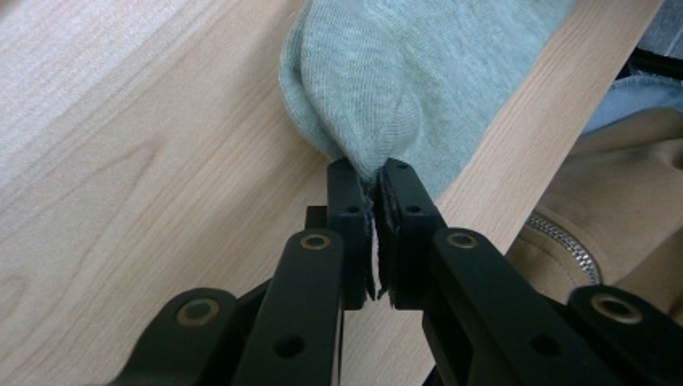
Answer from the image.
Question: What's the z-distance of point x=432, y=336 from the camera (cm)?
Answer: The depth is 7.5cm.

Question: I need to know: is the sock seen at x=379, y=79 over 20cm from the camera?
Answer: no

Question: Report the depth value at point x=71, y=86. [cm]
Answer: Point x=71, y=86 sits about 9.6cm away.

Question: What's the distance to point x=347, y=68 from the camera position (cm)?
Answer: About 10.0cm.

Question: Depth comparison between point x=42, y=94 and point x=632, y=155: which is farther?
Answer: I think point x=632, y=155.

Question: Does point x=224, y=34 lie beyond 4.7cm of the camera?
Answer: yes

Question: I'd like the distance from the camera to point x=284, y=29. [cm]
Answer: The depth is 11.3cm.

